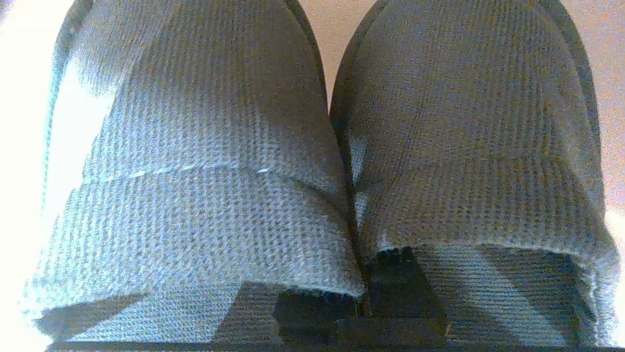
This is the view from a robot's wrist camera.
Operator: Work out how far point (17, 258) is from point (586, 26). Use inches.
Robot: I'd say 17.4 inches.
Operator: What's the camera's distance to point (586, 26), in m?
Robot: 0.177 metres or so.
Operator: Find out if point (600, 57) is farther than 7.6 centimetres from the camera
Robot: Yep
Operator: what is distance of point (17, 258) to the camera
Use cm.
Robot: It's roughly 26.5 centimetres from the lens.
